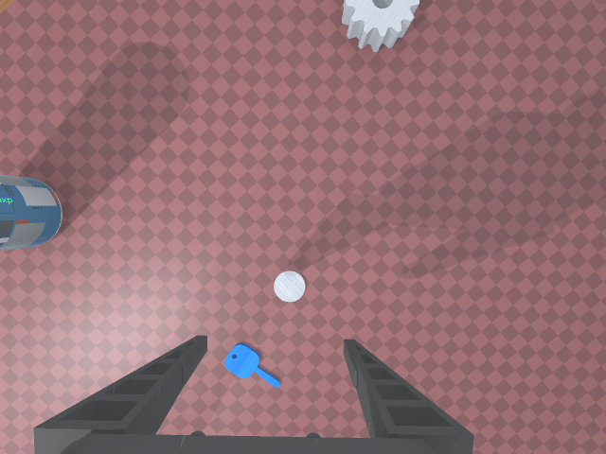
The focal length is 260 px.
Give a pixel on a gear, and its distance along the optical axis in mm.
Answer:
(378,21), 176 mm

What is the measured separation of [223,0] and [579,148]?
11.59 inches

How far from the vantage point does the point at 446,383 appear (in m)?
0.21

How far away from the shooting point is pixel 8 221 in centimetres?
16.2

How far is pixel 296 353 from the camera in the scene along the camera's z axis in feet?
0.69

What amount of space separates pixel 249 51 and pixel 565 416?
391mm

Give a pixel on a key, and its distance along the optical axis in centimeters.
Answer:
[247, 363], 20.8 centimeters

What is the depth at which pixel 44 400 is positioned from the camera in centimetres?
21.3

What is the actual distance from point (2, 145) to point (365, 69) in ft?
0.94

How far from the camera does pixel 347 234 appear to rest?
20.4 cm

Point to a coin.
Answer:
[289, 286]

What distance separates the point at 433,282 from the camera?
206mm

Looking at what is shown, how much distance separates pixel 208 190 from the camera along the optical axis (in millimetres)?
201

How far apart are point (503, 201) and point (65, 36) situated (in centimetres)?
35.9

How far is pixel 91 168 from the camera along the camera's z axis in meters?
0.20

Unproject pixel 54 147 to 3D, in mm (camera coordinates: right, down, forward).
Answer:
(-193, -62, 199)

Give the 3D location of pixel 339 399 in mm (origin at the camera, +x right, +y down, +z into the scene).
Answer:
(30, 143, 213)
